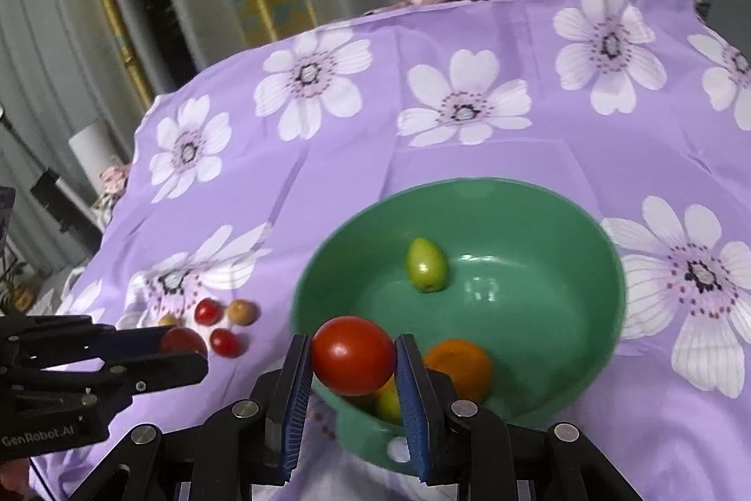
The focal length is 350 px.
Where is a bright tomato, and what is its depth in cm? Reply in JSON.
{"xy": [353, 355], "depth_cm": 10.7}
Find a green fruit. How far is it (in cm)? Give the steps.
Pixel: (425, 263)
Endpoints: (427, 239), (427, 292)
Apparent span = 292 - 239 = 53 px
Physical span ≈ 4.3 cm
Depth = focal length * physical span / apparent span = 350 * 4.3 / 53 = 28.4 cm
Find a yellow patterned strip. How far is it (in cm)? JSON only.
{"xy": [129, 51], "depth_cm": 89.6}
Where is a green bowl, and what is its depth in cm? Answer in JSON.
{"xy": [537, 289], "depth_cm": 24.0}
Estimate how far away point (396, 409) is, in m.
0.17
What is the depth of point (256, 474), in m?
0.06
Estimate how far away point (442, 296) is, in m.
0.28
